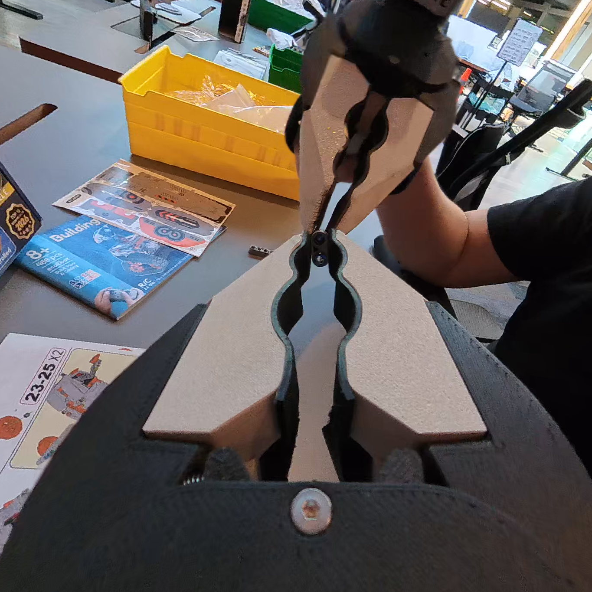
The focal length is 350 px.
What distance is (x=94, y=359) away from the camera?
300mm

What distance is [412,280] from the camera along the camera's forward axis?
472 mm

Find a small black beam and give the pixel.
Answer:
[261, 251]

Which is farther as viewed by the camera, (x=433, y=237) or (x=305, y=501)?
(x=433, y=237)

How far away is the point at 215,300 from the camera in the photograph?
100mm

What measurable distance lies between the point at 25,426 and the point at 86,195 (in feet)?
0.89

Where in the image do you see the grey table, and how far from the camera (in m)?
(77, 132), 0.506 m

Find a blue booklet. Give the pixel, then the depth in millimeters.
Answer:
(103, 266), 361 millimeters

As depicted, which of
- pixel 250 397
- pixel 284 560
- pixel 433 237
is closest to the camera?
pixel 284 560

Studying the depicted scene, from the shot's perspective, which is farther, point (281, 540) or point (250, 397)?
point (250, 397)

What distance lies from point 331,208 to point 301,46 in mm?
984

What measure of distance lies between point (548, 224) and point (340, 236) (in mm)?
365

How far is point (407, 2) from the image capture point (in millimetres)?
188

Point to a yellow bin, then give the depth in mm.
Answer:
(199, 132), 475 mm

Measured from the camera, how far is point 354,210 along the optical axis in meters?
0.16

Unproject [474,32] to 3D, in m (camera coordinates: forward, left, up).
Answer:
(3.442, -1.969, 2.893)

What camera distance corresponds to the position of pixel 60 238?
1.208 feet

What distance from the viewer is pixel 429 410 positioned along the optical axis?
0.223 ft

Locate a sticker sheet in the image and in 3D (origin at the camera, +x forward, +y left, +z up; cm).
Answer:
[144,198], at (44.8, 18.7, 12.5)

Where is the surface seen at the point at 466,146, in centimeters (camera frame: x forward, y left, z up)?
(99.7, -52.8, 46.2)

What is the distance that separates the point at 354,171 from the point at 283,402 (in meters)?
0.13

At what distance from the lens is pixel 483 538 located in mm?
48
